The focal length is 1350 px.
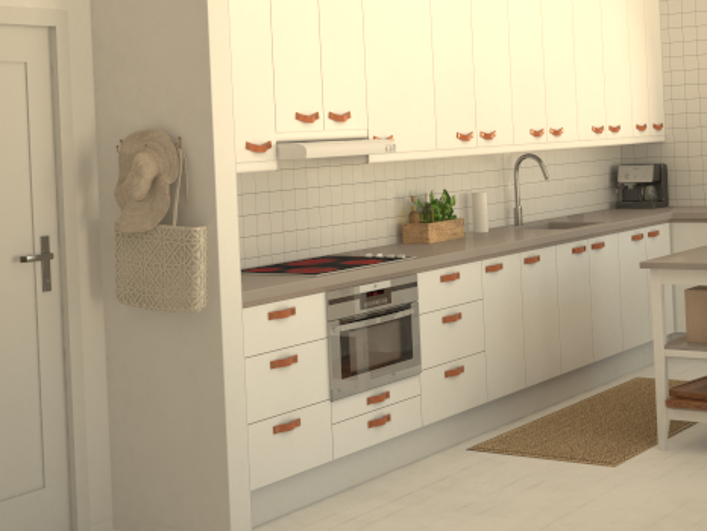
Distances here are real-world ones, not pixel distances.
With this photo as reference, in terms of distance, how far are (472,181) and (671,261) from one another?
173 cm

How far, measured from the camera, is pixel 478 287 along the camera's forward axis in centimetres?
661

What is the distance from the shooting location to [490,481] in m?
5.87

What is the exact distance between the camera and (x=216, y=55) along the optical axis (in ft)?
16.1

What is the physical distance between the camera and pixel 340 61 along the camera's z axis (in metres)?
6.02

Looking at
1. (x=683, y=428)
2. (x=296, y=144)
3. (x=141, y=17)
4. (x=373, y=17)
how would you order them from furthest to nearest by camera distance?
(x=683, y=428) → (x=373, y=17) → (x=296, y=144) → (x=141, y=17)

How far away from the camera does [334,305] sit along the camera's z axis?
5.61 metres

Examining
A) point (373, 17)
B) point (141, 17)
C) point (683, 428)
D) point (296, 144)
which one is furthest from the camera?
point (683, 428)

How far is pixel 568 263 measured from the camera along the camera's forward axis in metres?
7.40

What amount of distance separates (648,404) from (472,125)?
5.77 ft

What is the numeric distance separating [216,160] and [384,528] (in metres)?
1.55

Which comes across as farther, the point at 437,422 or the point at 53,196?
the point at 437,422

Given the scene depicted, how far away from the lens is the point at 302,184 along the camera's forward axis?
6.35m

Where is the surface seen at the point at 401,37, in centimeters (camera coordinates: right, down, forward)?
(23, -110, 642)

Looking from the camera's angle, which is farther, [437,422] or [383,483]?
[437,422]

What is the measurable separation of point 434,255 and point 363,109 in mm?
748

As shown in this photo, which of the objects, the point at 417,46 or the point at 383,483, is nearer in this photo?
the point at 383,483

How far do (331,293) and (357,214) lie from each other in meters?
1.20

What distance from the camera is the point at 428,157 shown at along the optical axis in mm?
6644

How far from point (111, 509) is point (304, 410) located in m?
0.85

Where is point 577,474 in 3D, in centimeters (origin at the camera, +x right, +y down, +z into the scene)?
(96, 89, 594)

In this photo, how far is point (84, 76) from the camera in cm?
519

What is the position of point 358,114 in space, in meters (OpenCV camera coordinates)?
(0.02, -0.69, 6.14)
